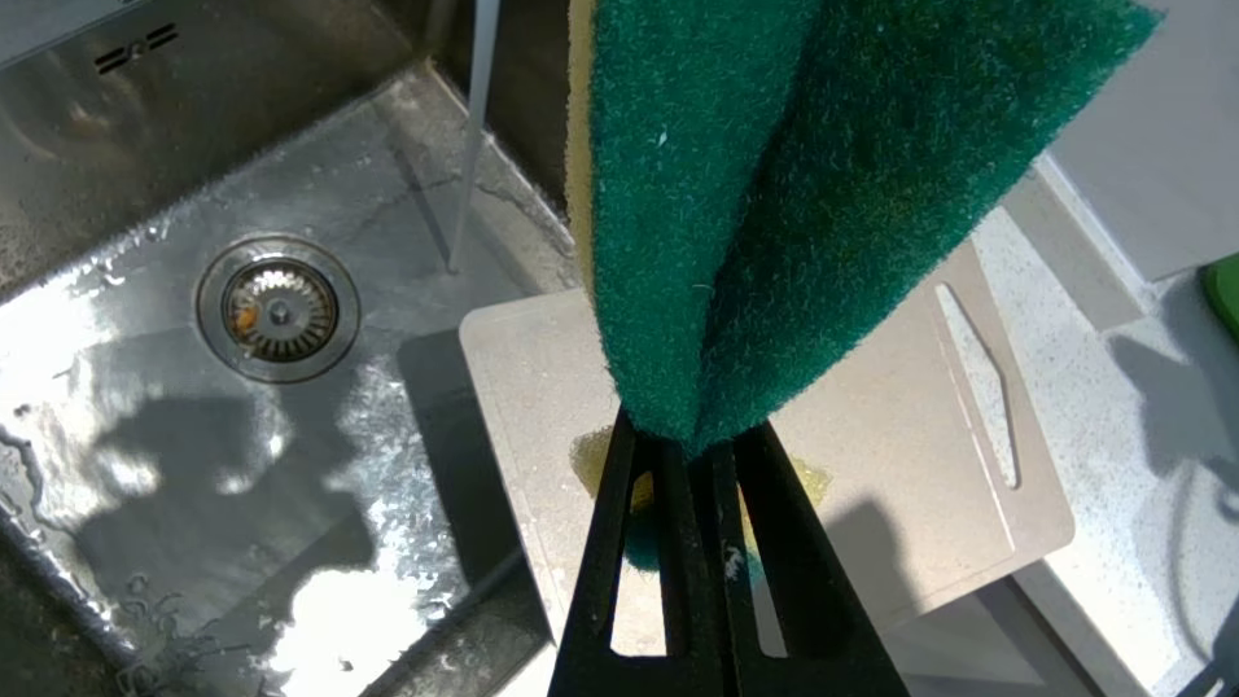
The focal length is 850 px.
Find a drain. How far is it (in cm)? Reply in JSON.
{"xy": [276, 289], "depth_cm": 63.3}
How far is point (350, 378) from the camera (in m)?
0.64
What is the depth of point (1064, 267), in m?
0.61
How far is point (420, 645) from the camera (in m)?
0.61
